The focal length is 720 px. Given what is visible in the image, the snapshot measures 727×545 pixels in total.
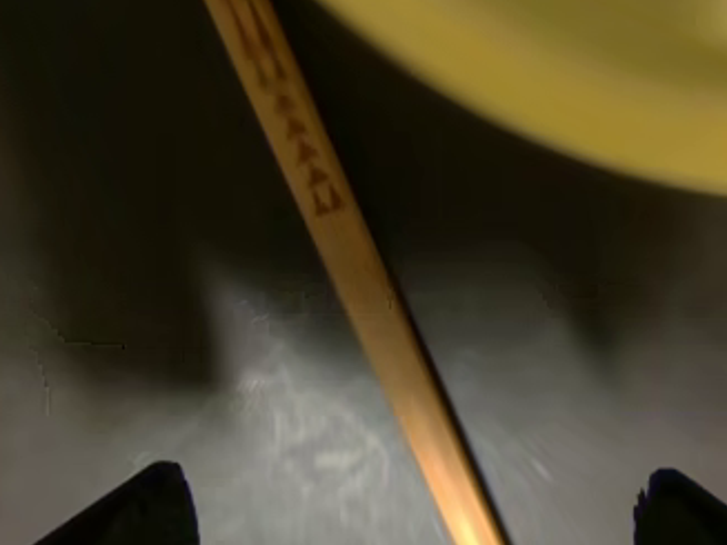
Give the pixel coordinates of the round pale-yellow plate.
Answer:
(703, 1)

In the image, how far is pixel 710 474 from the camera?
115 mm

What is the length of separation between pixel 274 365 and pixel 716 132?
0.071m

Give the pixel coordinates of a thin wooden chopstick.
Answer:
[334, 236]

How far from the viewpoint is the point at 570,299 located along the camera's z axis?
10.4cm

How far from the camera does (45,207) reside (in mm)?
100

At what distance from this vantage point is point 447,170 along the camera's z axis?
98mm

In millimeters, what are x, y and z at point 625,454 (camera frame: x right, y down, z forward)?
(42, 29, 113)

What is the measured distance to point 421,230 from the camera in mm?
101

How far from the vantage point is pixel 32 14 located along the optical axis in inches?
3.63

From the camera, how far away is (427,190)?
0.326ft

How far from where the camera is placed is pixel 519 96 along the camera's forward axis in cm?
9.4

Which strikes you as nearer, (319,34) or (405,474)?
(319,34)

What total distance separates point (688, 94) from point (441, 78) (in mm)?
34

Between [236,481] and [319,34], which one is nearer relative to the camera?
[319,34]

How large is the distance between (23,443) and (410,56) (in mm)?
81

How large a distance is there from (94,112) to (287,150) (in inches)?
1.02

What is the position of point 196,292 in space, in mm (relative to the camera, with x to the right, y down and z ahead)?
(-23, 3, 104)
